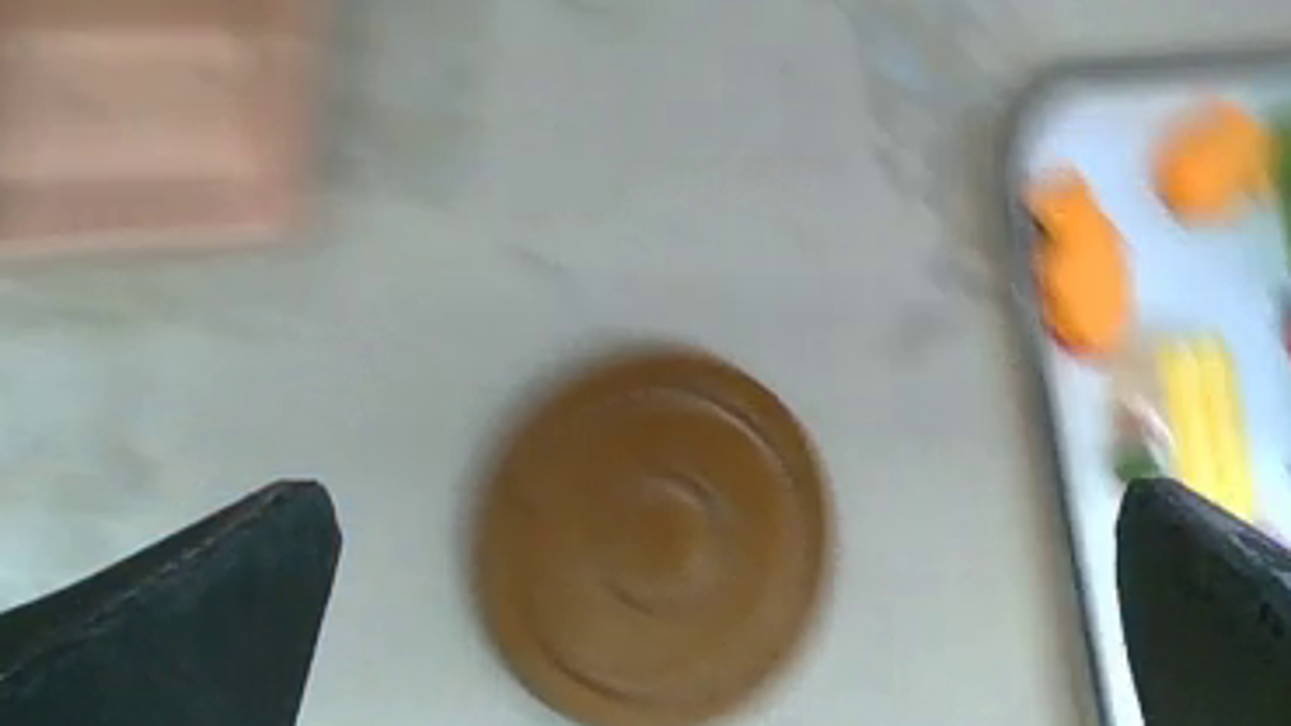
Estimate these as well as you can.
Once the photo is flipped top to bottom, which side of the frame holds the peach plastic divided rack seen at (61, 68), left or right?
left

Suppose you stand behind the camera facing the same way. Which shoulder, right or left, is the peach plastic divided rack seen at (61, 68) closer to?
left

